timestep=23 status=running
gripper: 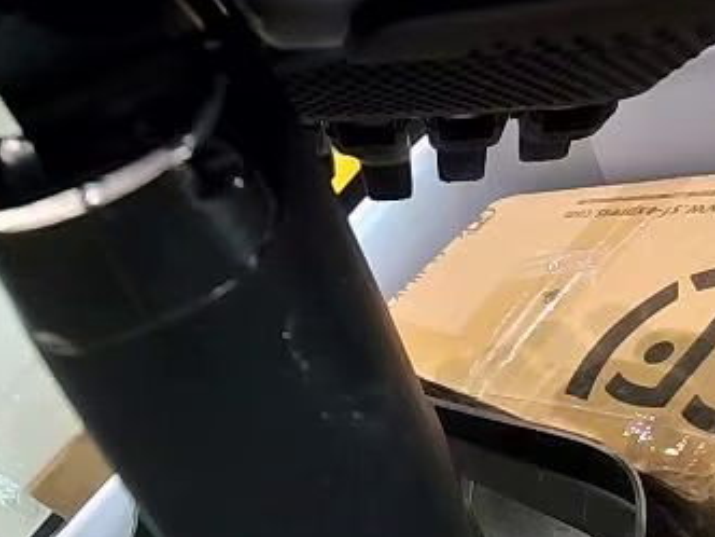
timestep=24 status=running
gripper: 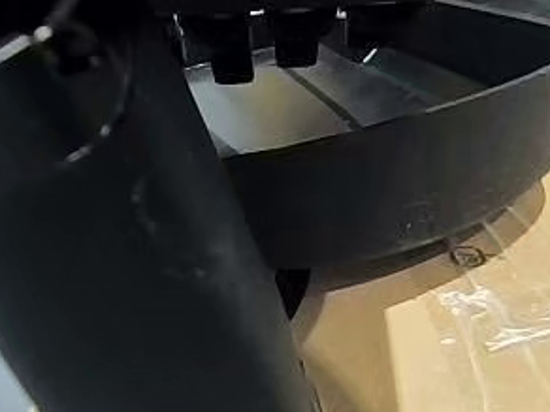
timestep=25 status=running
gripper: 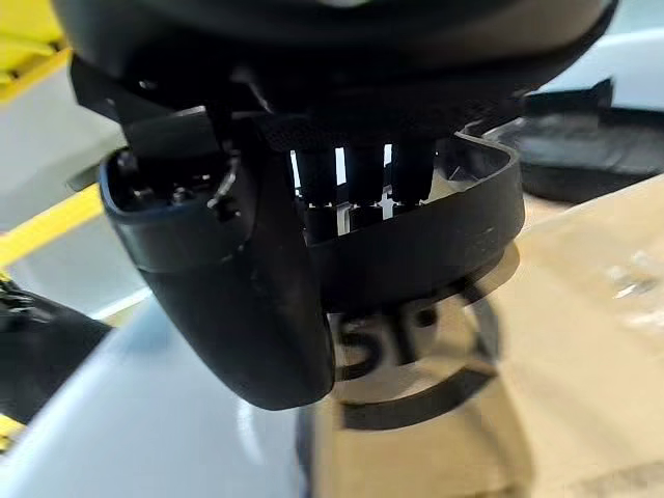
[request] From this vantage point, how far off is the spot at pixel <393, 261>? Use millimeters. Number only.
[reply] 103
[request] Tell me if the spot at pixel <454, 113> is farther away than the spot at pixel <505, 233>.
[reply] no
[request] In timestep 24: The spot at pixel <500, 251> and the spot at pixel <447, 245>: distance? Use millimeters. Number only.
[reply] 14
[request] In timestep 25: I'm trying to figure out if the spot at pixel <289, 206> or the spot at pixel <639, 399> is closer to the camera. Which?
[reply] spot at pixel <289, 206>
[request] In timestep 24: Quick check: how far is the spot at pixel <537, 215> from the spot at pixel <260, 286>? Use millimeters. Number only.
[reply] 123
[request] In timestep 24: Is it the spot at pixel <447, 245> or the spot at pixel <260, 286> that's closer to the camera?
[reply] spot at pixel <260, 286>
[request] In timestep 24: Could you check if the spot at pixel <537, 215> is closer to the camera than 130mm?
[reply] no
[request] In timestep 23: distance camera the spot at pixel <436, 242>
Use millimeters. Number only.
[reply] 395
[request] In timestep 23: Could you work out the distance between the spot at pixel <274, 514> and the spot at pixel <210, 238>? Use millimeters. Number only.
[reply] 27
